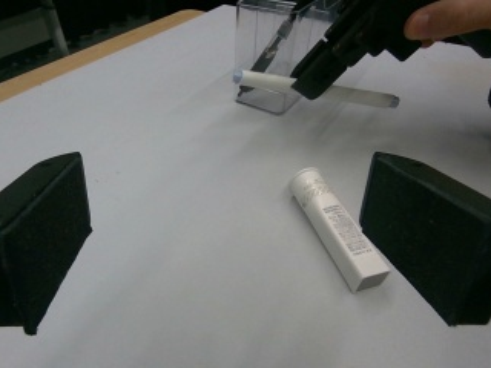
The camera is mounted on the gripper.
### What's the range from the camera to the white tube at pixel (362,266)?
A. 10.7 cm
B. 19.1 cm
B.

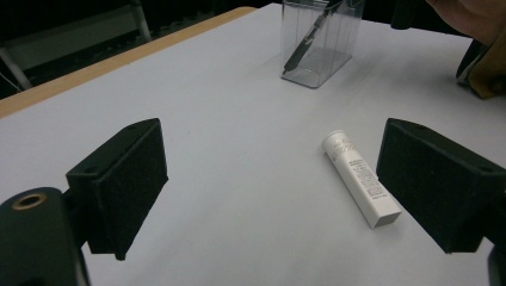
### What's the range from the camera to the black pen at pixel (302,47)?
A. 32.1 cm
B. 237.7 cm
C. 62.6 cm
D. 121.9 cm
A.

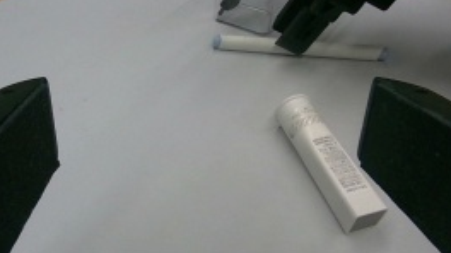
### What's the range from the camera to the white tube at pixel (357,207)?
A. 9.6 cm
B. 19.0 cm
B.

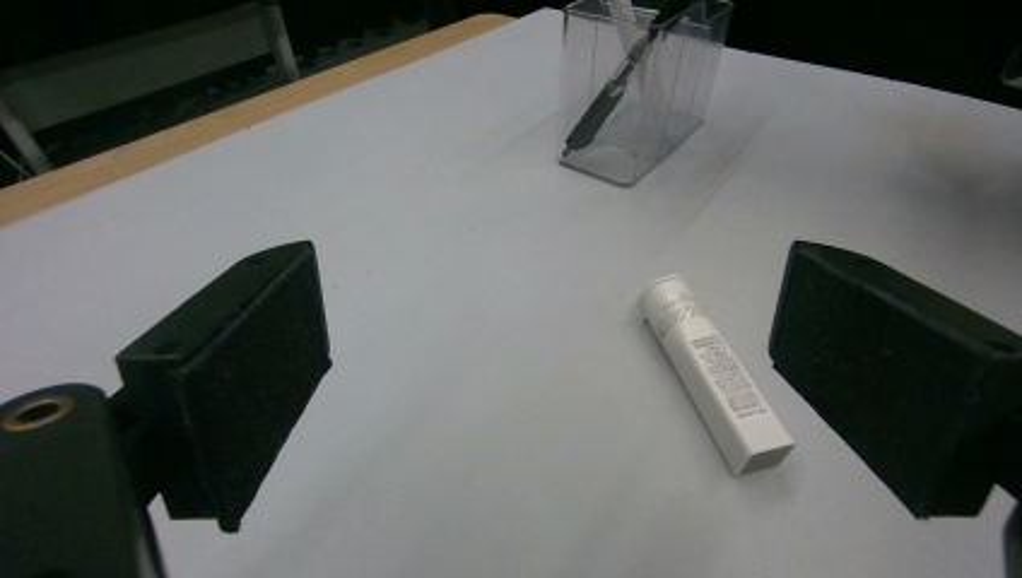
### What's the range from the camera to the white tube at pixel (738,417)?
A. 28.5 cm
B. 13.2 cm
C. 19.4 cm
C.

